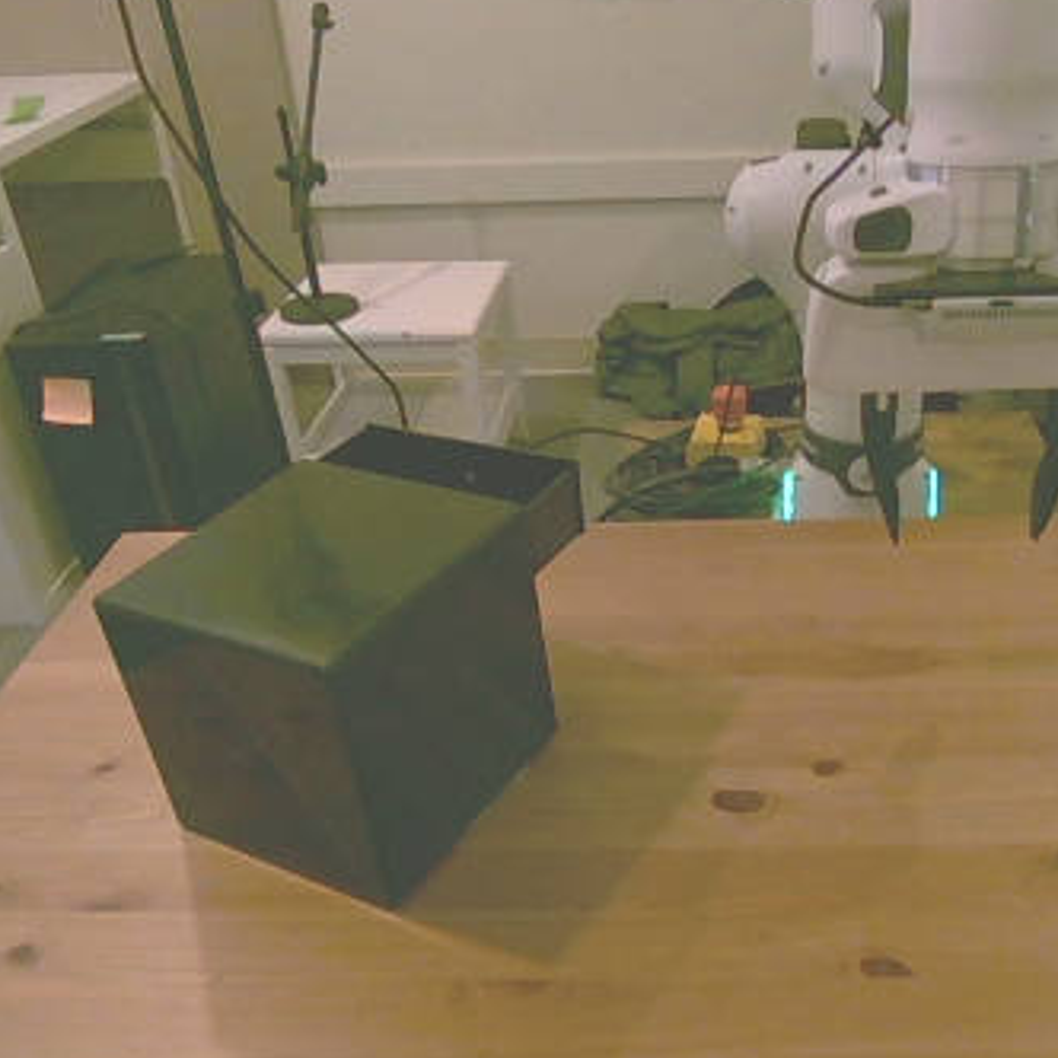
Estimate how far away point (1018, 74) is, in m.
0.61
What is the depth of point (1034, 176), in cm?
63.3
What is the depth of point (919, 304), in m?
0.69
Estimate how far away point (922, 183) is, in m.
0.65
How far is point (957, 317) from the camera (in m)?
0.69
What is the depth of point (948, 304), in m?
0.69
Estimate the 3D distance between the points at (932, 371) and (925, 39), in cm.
17.1
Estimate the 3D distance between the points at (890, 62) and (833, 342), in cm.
15.0
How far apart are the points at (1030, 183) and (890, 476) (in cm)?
18.2
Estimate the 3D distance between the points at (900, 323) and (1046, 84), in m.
0.14
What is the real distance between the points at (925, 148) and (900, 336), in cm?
10.0
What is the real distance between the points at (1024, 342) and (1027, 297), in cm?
2.4
